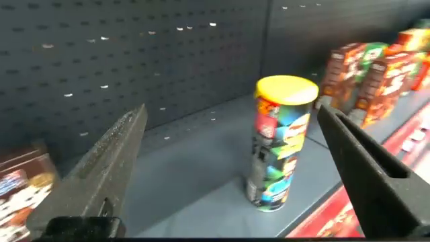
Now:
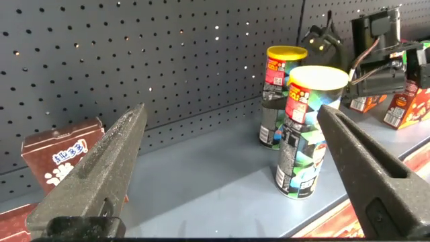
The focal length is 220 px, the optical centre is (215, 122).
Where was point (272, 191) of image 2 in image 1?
[244, 204]
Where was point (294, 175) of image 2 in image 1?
[265, 188]
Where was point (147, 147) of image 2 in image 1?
hidden
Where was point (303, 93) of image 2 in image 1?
[271, 108]
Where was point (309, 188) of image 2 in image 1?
[280, 200]
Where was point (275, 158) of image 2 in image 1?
[246, 168]
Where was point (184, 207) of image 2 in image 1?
[150, 232]
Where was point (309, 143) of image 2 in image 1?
[279, 158]
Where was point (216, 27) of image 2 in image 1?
[178, 31]
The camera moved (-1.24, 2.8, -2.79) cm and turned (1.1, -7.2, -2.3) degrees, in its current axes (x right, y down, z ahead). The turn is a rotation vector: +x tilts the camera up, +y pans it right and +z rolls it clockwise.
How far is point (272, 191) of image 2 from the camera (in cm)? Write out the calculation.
Same point in image 1: (244, 204)
Lens distortion: small
With the camera's turn undone = (244, 204) rotated by (-1.1, 7.2, 2.3) degrees = (270, 213)
Parallax in y = 213 − 191 = 22 px
Pixels from centre = 213 − 122 = 91 px
Depth = (focal length × move down − pixels from centre × move ahead) / parallax = (220 × 2.8 − 91 × (-2.79)) / 22 = (616 − (-253.89)) / 22 = 869.89 / 22 = 39.5 cm
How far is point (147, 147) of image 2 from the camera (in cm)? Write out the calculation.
Same point in image 1: hidden, so can't triangulate
Estimated depth ≈ 49.5 cm
